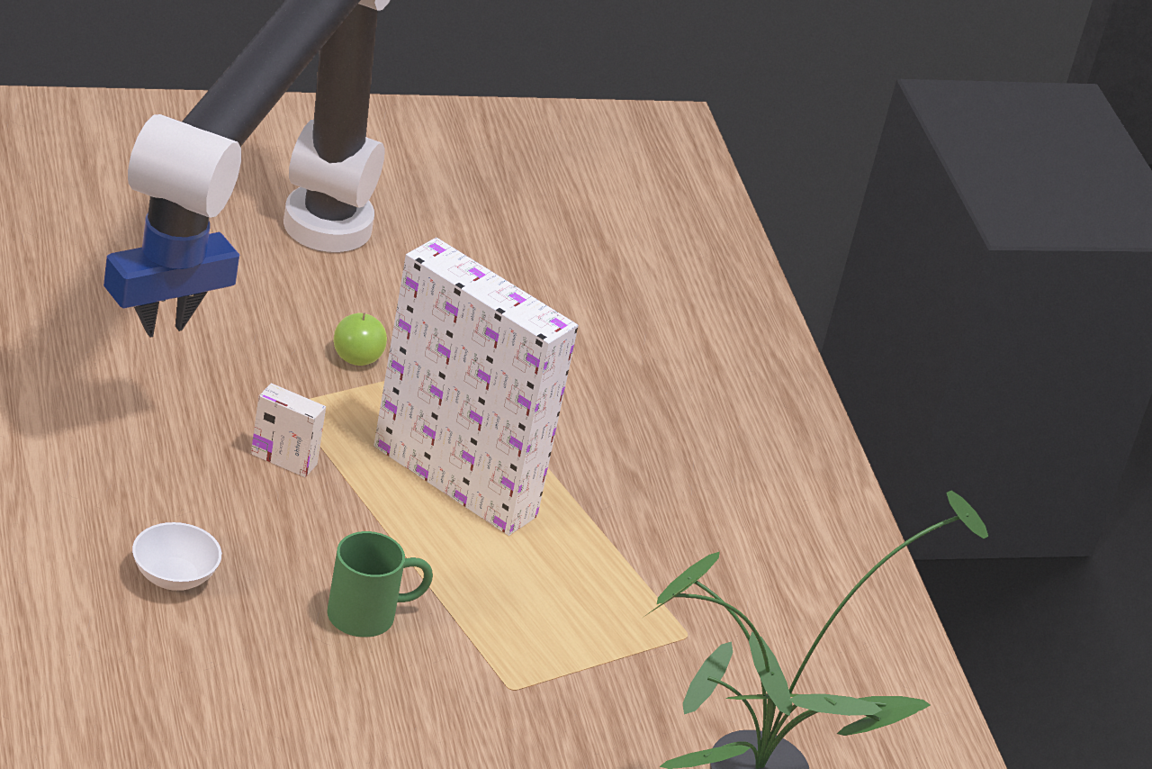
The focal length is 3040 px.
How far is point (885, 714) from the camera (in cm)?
296.8
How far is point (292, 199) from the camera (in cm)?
382.2
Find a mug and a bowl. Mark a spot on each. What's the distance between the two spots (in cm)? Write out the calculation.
Mug: at (370, 583), depth ≈ 321.4 cm
Bowl: at (176, 555), depth ≈ 330.5 cm
Difference in the image plane ≈ 21.8 cm
Depth difference = 330.5 − 321.4 = 9.1 cm
Distance = √(difference in the image plane² + depth difference²) = √(21.8² + 9.1²) = 23.6 cm
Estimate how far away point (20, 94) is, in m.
3.966
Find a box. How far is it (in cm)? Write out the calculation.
Pixel: (288, 429)
Edges: (256, 416), (319, 443)
Apparent size = √((319 − 256)² + (443 − 416)²) = 69 px
Physical size ≈ 7.9 cm
Distance from the camera = focal length × physical size / apparent size = 3040 × 7.9 / 69 = 348.1 cm
